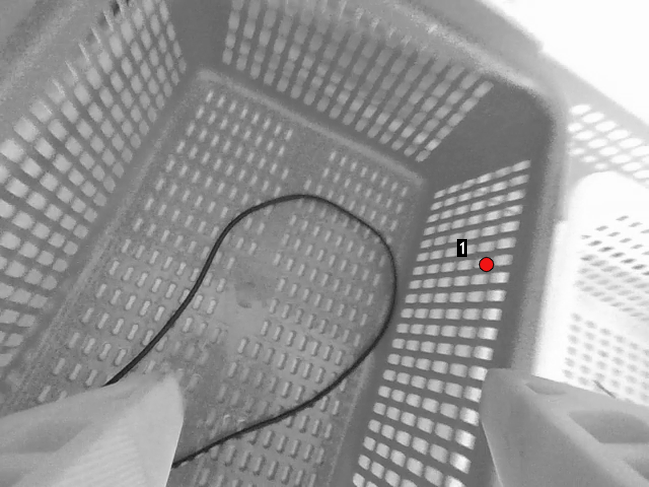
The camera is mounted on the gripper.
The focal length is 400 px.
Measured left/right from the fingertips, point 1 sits 9.0 cm to the right.
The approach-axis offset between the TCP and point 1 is 13.1 cm.
